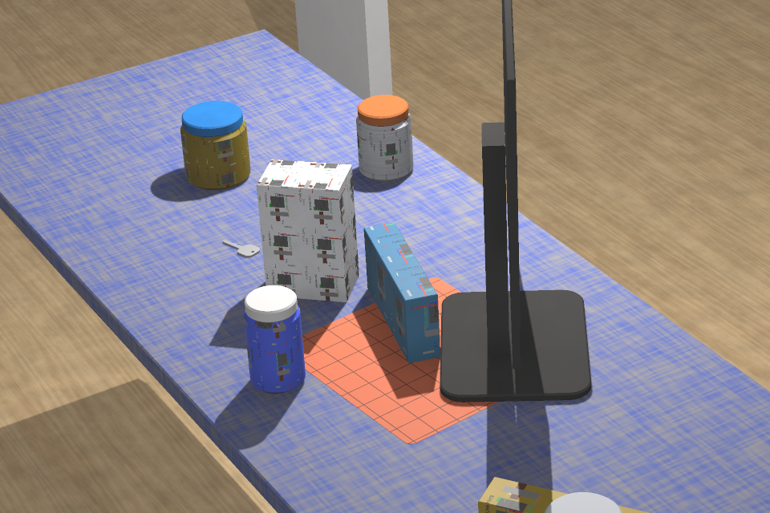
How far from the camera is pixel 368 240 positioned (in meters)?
2.378

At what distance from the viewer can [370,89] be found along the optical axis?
429.3 cm

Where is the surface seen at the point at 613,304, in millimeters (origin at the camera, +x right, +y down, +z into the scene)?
(273, 57, 2378)

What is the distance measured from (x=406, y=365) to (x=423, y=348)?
0.028 meters

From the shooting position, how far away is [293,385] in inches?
88.46

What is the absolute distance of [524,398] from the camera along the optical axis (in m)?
2.211

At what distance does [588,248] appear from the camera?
13.639 ft

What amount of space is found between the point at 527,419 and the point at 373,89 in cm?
218.8

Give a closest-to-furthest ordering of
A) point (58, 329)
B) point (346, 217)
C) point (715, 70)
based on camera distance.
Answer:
1. point (346, 217)
2. point (58, 329)
3. point (715, 70)

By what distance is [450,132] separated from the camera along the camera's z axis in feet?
15.225

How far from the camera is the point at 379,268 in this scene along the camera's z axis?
7.697ft

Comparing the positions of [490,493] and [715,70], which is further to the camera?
[715,70]

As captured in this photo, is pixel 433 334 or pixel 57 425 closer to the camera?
pixel 433 334

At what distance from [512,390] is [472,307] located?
0.181m

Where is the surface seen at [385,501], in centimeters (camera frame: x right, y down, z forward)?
(0.0, 25.6, 207.3)

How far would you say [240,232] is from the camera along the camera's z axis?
2570 mm

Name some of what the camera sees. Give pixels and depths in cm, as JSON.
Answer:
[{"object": "jar", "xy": [384, 138], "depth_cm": 262.7}]

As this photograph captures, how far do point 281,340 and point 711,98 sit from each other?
2.710 m
